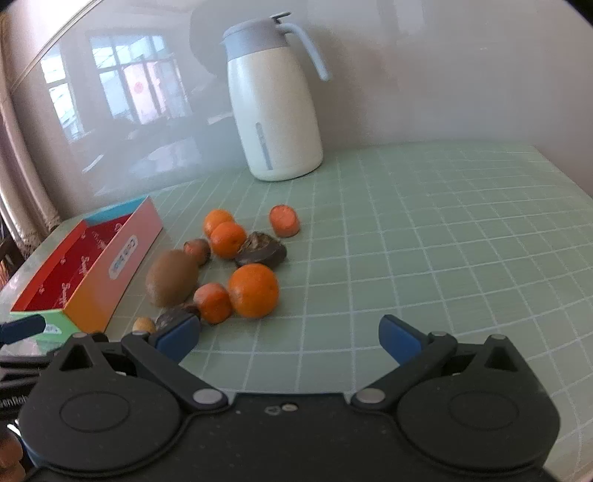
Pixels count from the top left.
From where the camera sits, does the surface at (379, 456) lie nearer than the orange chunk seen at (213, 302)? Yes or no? yes
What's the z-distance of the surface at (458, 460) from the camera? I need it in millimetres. 32 mm
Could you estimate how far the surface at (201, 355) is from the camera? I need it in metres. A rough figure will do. 0.20 m
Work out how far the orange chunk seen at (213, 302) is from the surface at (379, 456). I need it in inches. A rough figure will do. 7 in
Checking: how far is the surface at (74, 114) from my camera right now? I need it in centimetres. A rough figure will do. 48 cm
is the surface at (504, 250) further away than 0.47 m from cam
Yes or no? no
